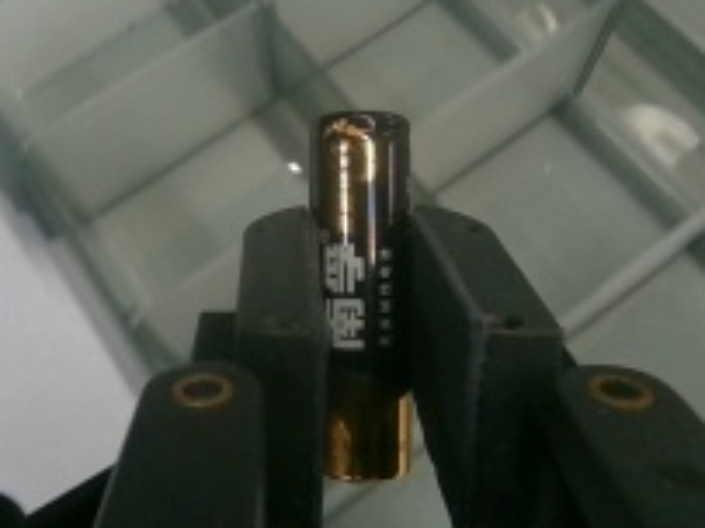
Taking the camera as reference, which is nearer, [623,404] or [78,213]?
[623,404]

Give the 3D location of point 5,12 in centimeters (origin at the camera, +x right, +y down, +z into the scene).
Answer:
(-8.8, -6.4, 18.2)

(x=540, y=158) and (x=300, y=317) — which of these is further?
(x=540, y=158)

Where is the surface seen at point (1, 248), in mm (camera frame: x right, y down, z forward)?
(-94, -4, 194)

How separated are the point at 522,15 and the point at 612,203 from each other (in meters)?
0.060

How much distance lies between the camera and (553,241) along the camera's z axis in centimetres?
19.2

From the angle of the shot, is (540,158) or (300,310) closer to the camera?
(300,310)

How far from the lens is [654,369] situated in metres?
0.181

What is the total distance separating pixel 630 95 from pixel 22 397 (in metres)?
0.174

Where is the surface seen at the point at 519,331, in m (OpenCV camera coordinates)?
(0.016, 0.007, 0.075)

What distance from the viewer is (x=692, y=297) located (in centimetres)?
18.6

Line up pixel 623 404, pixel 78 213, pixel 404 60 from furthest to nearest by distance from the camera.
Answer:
1. pixel 404 60
2. pixel 78 213
3. pixel 623 404

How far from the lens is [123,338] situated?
0.610 ft

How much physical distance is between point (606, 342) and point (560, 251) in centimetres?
2.4

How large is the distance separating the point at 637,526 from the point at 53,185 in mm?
140

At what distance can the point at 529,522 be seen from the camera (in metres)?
0.078

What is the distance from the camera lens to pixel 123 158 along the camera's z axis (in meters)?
0.182

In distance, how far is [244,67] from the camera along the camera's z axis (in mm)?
184

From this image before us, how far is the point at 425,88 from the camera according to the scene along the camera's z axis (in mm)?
206

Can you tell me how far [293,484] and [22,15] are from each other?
0.161 m

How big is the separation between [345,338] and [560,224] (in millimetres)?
109

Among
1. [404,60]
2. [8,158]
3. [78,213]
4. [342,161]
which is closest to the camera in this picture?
[342,161]

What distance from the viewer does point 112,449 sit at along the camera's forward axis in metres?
0.177
